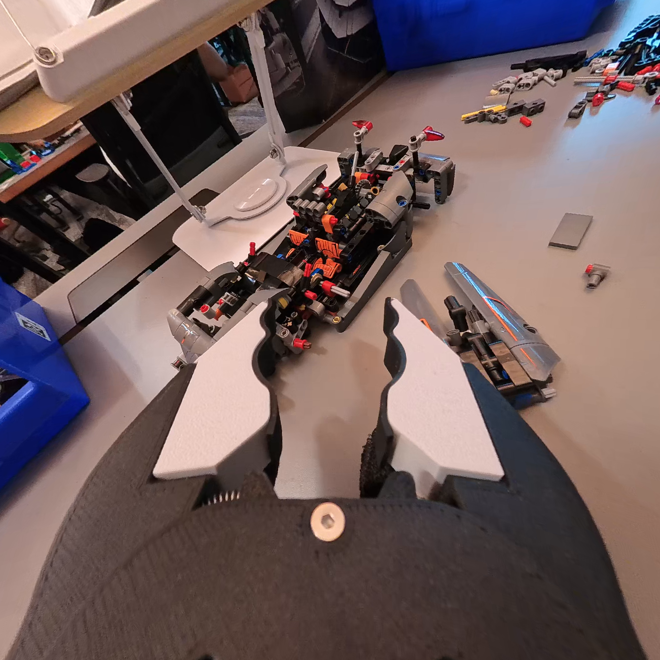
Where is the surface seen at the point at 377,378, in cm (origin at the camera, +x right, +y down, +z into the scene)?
(3.1, 3.2, 18.1)

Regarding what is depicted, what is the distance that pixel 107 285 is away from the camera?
369 mm

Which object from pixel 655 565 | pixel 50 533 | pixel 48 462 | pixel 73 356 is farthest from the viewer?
pixel 73 356

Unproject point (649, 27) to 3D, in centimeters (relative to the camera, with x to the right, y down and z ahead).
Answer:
(32.8, -31.0, 28.4)

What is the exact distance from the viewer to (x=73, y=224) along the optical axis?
103.57 inches

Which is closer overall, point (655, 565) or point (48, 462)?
point (655, 565)

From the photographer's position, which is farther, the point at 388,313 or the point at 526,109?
the point at 526,109

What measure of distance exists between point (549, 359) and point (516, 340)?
0.055 ft

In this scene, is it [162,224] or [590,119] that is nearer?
[590,119]

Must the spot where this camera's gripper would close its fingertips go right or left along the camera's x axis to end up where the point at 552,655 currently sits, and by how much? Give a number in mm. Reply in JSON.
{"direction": "right", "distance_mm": 29}

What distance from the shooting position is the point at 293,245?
0.259 metres

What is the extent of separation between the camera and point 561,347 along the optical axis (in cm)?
15.7

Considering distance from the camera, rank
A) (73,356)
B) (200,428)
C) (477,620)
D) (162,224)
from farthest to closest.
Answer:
(162,224) → (73,356) → (200,428) → (477,620)

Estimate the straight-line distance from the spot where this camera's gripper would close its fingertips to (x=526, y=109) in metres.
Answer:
0.314

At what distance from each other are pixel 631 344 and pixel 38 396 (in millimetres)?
387

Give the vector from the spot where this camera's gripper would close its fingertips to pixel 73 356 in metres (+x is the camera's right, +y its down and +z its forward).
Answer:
(-0.282, 0.045, 0.152)

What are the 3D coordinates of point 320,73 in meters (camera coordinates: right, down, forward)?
(-0.013, -0.370, 0.400)

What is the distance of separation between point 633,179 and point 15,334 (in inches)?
20.52

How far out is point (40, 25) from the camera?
0.596 feet

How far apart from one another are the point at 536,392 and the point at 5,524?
0.377 m

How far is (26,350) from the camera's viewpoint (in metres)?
0.238

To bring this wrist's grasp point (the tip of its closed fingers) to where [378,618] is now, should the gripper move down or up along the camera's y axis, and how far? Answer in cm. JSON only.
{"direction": "down", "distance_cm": 5.6}

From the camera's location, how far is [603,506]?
118 millimetres

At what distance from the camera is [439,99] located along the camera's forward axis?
36.1cm

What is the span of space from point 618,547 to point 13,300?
1.788 ft

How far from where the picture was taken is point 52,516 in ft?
0.662

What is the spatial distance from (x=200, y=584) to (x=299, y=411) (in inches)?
5.69
